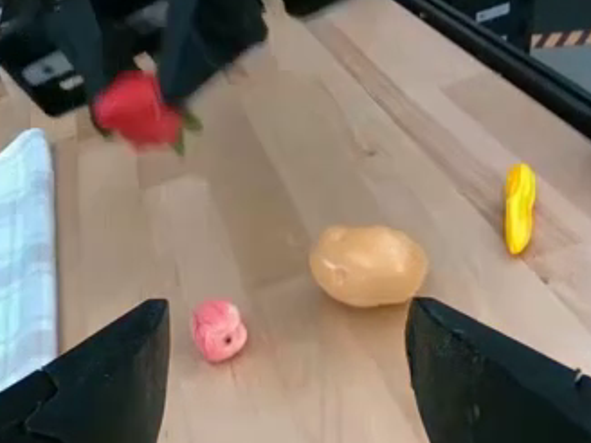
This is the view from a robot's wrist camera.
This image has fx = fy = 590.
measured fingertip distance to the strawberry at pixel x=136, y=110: 14.9 cm
